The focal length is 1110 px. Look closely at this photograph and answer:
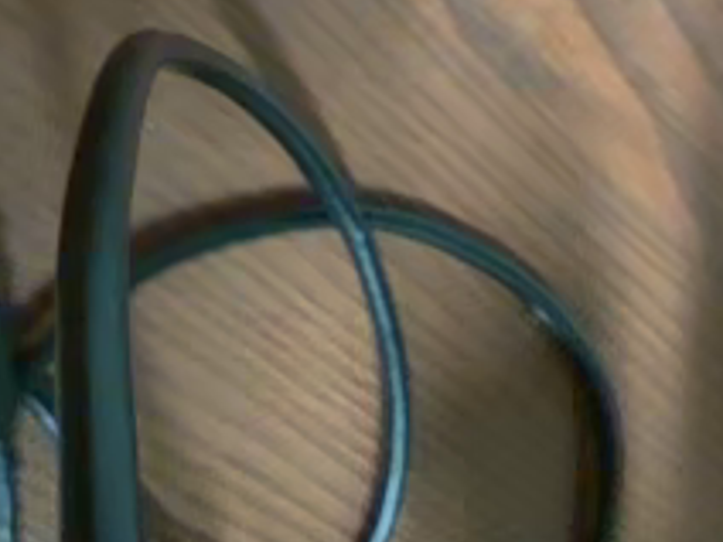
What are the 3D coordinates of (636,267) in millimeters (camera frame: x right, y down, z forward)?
(53, -1, 235)

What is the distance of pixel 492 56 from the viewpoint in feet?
0.66

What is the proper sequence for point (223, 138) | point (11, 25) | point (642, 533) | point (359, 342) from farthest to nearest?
point (642, 533) → point (359, 342) → point (223, 138) → point (11, 25)

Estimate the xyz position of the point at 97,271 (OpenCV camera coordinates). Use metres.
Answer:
(-0.024, 0.000, 0.098)

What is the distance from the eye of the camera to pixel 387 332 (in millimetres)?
202

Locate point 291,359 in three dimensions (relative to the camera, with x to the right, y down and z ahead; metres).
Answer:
(-0.013, 0.015, 0.193)

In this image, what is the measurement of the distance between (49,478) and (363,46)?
8.7 centimetres

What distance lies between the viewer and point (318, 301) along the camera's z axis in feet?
0.64

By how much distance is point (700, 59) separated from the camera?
0.23m

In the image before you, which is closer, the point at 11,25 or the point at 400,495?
the point at 11,25

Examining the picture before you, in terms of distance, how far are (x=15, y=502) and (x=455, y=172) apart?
95mm

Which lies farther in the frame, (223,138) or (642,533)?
(642,533)

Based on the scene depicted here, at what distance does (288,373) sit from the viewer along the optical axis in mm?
194

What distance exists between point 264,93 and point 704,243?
0.365 feet

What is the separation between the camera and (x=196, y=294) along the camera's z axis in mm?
179

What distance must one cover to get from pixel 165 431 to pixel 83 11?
70 mm

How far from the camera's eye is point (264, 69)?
176mm

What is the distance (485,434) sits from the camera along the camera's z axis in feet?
0.74

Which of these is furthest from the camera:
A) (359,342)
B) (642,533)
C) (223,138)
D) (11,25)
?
(642,533)

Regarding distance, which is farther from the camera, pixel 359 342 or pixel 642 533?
pixel 642 533

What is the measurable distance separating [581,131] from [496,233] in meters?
0.03

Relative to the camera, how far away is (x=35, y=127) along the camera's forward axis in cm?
15.7

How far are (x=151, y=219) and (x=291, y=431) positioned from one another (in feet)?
0.16
